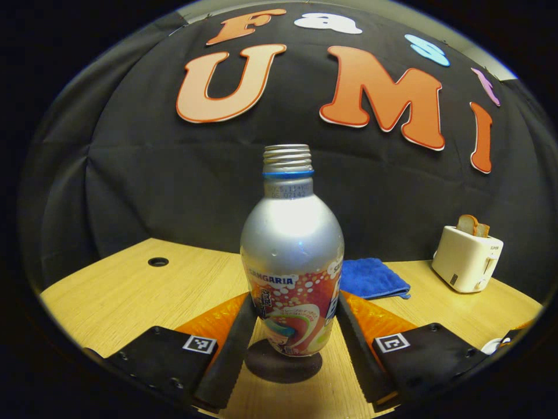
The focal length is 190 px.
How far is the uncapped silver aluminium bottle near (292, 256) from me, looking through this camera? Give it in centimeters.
The uncapped silver aluminium bottle near (292, 256) has a depth from the camera of 8.5 cm.
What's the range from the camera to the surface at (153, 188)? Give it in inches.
In this image, the depth of the surface at (153, 188) is roughly 16.6 in.
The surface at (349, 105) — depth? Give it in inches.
The distance from the camera to the surface at (349, 105) is 13.0 in.
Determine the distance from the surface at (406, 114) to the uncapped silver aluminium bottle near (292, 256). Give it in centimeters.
The segment joining the surface at (406, 114) and the uncapped silver aluminium bottle near (292, 256) has a length of 48.2 cm.
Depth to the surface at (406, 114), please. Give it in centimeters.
The camera is separated from the surface at (406, 114) by 32.0 cm.
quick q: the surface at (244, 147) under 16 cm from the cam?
no
